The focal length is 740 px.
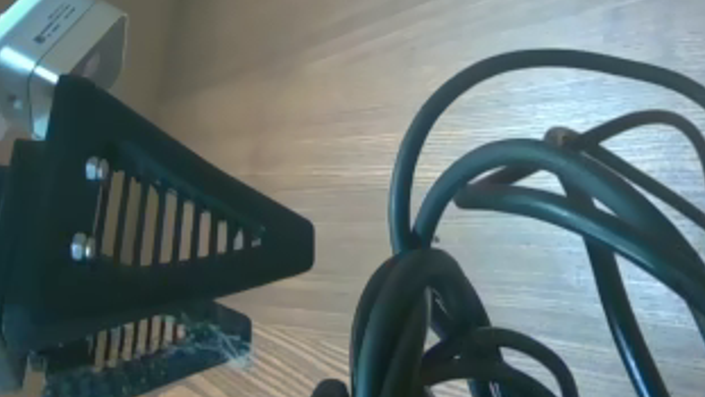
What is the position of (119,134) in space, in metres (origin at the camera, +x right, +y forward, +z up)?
(-0.059, 0.190, 0.017)

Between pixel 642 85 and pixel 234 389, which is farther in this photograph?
pixel 234 389

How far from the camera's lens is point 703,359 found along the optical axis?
32.8cm

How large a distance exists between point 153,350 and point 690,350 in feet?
0.771

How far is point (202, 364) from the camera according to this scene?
282 mm

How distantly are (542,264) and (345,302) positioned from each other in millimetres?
177

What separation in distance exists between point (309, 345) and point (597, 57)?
0.302 meters

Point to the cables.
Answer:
(613, 307)

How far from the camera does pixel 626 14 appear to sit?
0.387 metres

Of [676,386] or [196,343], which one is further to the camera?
[676,386]

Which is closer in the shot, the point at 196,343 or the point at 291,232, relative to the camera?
the point at 291,232

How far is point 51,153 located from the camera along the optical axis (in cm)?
17.9

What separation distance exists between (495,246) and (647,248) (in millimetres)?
330

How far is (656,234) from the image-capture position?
0.110 m

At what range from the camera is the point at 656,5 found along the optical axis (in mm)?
372

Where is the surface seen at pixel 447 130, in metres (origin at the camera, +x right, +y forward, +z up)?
(0.064, 0.483, 0.045)

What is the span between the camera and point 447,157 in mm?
478

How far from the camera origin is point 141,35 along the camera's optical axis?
2.878 feet
